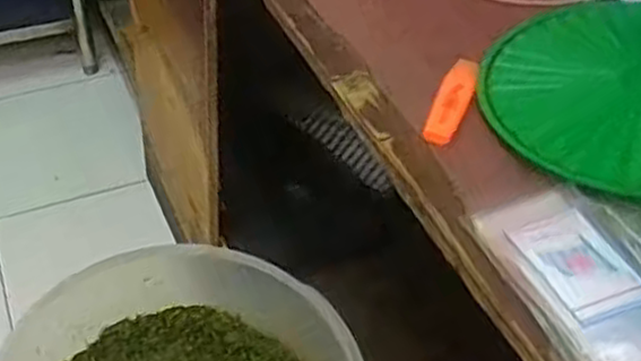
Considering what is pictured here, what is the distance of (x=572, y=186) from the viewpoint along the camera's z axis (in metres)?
0.603

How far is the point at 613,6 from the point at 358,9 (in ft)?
0.757

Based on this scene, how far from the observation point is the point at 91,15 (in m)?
1.867

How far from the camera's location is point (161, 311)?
64.1 centimetres

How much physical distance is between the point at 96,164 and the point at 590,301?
1682 mm

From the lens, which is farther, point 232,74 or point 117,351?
point 232,74

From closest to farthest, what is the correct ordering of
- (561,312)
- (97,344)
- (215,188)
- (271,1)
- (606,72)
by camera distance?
(561,312)
(97,344)
(606,72)
(271,1)
(215,188)

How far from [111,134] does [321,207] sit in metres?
0.995

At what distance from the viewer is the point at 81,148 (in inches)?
79.05

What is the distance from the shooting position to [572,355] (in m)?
0.505

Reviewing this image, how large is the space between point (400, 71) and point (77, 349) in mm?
364

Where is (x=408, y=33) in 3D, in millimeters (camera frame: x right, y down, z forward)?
(82, -139, 752)

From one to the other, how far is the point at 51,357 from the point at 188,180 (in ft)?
2.380

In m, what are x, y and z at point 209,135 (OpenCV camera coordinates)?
(-0.158, -0.065, 1.107)

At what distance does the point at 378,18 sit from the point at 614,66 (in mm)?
210

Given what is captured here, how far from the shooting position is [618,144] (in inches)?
24.44

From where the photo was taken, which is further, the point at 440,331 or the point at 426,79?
the point at 440,331

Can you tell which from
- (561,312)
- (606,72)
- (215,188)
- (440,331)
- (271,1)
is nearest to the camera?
(561,312)

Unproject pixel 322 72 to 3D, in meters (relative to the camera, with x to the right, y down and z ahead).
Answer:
(0.001, -0.099, 0.722)

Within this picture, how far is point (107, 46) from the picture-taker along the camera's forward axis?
1.917 m

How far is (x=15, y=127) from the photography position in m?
1.975

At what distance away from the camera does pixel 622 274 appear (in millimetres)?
540
